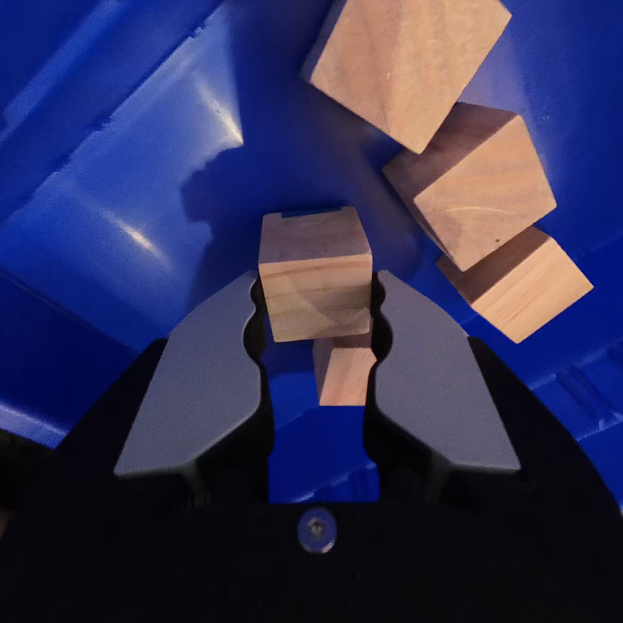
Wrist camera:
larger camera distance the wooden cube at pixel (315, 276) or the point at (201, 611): The wooden cube at pixel (315, 276).
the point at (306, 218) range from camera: 0.136 m.
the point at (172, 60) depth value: 0.111 m.
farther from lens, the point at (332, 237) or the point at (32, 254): The point at (32, 254).
